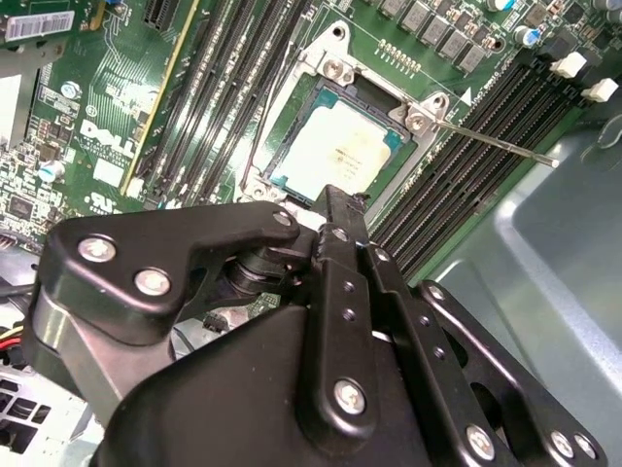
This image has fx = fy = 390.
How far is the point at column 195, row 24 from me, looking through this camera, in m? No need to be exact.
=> 0.14 m
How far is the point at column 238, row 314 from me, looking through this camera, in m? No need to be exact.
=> 0.25 m
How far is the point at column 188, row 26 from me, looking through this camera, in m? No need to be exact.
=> 0.13 m
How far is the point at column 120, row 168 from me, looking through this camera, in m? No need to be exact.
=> 0.20 m
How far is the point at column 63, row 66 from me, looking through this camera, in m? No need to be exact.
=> 0.17 m
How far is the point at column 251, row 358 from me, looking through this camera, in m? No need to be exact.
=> 0.07 m
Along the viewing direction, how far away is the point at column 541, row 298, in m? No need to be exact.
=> 0.16 m
